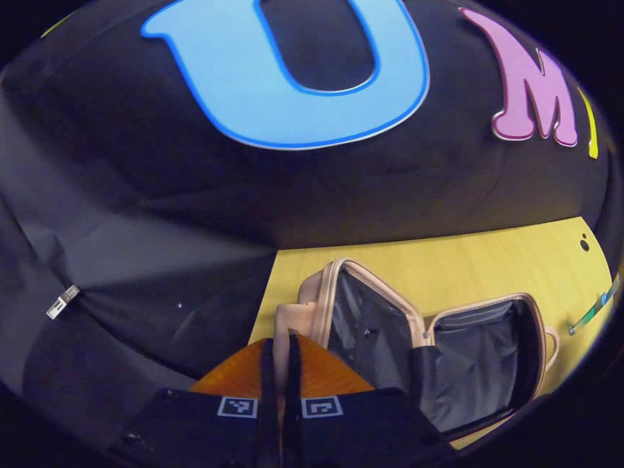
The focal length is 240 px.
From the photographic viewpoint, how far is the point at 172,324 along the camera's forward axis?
488 mm

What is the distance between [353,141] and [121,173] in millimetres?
385

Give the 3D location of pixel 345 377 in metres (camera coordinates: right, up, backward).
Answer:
(0.017, -0.072, -0.084)

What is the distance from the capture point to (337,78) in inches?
7.55

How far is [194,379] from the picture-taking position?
1.590 feet

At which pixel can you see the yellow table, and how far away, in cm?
(471, 264), 44.4 cm

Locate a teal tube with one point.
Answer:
(592, 312)

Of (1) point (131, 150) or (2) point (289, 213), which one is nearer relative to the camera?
(1) point (131, 150)

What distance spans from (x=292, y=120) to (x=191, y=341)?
0.645m

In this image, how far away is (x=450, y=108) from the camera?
0.722 feet

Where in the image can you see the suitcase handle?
[280,322]

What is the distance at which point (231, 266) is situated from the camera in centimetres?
55.7

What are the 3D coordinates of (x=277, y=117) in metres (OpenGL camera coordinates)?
(-0.036, 0.152, -0.233)

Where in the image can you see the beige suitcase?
(319, 293)

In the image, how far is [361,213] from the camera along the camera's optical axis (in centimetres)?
42.3

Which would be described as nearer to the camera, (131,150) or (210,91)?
(210,91)

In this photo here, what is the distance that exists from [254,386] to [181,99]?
0.313 metres

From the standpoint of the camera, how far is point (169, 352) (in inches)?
18.06

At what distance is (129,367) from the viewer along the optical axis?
0.340 metres

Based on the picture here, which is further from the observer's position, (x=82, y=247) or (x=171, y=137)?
(x=82, y=247)

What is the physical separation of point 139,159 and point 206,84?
0.609 ft
